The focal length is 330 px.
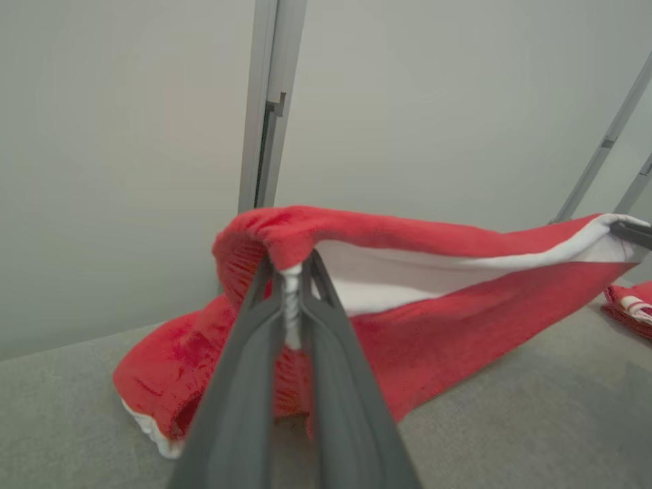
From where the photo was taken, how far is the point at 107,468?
0.554 ft

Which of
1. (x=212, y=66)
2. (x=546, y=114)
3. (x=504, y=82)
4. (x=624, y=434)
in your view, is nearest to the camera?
(x=624, y=434)

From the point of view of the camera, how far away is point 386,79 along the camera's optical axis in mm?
517

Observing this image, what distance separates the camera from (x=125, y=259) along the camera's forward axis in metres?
0.466

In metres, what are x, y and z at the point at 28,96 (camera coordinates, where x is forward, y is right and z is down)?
(0.315, -0.317, -0.158)

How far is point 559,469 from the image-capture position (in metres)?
0.218

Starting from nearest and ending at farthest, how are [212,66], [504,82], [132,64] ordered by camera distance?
[132,64] < [212,66] < [504,82]

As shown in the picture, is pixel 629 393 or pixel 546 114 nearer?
pixel 629 393

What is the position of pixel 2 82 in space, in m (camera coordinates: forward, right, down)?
(0.297, -0.333, -0.167)

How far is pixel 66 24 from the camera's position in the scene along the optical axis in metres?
0.299

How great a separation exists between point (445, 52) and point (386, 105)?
0.420 ft

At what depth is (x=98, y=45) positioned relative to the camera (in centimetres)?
32.3

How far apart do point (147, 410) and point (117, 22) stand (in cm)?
37.8

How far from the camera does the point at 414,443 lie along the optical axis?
8.48 inches

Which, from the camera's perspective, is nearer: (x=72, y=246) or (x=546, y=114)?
(x=72, y=246)

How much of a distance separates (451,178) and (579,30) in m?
0.376

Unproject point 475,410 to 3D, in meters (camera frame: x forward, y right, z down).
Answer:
(0.246, 0.107, 0.119)

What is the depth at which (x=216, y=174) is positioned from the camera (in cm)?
46.6

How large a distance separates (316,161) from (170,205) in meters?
0.238

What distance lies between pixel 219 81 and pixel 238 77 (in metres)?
0.025

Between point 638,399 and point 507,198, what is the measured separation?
2.129 ft

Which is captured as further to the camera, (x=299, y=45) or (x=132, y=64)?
(x=299, y=45)

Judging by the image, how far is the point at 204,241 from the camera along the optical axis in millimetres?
514
